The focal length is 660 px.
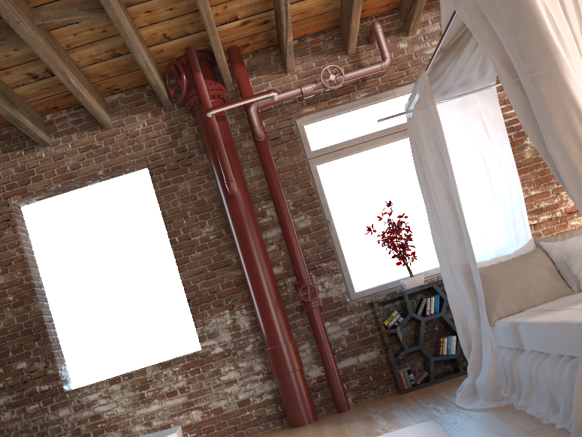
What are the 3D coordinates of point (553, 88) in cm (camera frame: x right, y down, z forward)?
(102, -50, 263)

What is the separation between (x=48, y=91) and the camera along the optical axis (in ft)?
19.3

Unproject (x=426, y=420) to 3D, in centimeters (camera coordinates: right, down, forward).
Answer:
(89, 132, 421)

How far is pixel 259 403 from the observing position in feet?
19.2

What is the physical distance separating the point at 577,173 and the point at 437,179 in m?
1.80

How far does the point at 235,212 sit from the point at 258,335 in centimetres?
113

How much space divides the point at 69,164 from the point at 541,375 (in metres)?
4.58

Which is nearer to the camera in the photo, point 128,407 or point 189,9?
point 189,9

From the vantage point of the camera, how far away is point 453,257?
4.46 m

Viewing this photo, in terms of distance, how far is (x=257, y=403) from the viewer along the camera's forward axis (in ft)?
19.2

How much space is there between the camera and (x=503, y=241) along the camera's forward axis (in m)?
4.72

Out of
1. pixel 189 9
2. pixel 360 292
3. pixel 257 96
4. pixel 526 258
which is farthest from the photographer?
pixel 360 292

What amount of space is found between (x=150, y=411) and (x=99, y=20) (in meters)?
3.28

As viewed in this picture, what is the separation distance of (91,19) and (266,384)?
10.8 ft

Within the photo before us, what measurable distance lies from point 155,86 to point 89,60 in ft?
1.82

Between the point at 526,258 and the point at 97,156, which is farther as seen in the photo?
the point at 97,156

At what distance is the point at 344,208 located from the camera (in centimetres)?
620

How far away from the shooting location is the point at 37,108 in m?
6.11

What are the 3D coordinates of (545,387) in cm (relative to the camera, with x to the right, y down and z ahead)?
(132, 87, 333)

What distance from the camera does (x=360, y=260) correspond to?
6126mm

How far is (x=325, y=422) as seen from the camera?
17.5ft

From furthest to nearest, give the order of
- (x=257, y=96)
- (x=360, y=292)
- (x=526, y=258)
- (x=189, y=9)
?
(x=360, y=292), (x=257, y=96), (x=189, y=9), (x=526, y=258)

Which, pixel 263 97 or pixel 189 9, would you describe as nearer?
pixel 189 9
